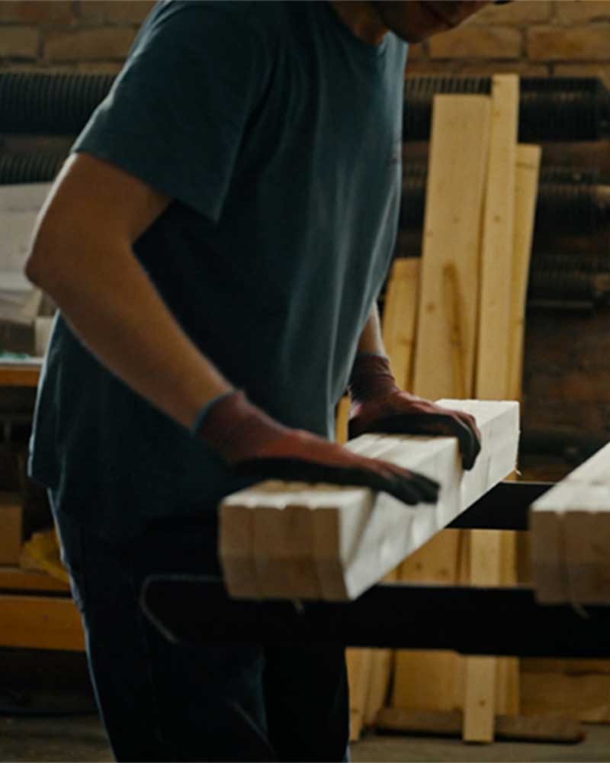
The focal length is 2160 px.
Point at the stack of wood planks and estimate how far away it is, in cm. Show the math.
Location: (431, 363)
Endpoints: (353, 734), (508, 75)
Size in the image = sqrt((508 - 353)^2 + (734 - 75)^2) = 677 px
Actual size: about 136.2 cm
Distance from the camera = focal length * actual size / size in the image = 2160 * 136.2 / 677 = 434.6 cm
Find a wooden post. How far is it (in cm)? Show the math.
Location: (491, 362)
Endpoints: (477, 738), (509, 74)
Size in the image = sqrt((509 - 477)^2 + (738 - 74)^2) = 665 px
Actual size: about 133.6 cm
Distance from the camera = focal length * actual size / size in the image = 2160 * 133.6 / 665 = 433.9 cm
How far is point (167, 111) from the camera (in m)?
2.33
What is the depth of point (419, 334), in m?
4.37
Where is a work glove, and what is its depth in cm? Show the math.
Location: (299, 452)
Endpoints: (203, 423), (436, 496)
Size in the image = sqrt((436 - 203)^2 + (496 - 423)^2) = 244 px
Actual size: about 25.9 cm
Distance from the camera = focal length * actual size / size in the image = 2160 * 25.9 / 244 = 229.3 cm
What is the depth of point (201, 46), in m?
2.35
